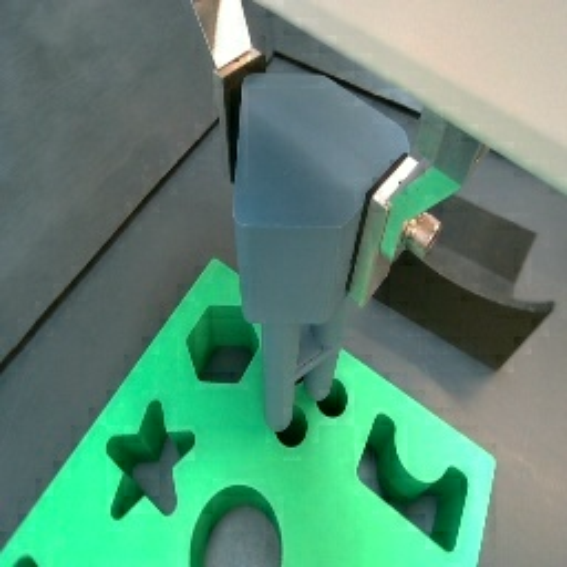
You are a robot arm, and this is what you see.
> Could you estimate how far the surface at (156,528) is from the camera, in cm?
20.0
> At which pixel can you see the hexagon cutout, and how far away, in cm?
(224,348), 30.2 cm
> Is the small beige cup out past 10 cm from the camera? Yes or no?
small beige cup not found
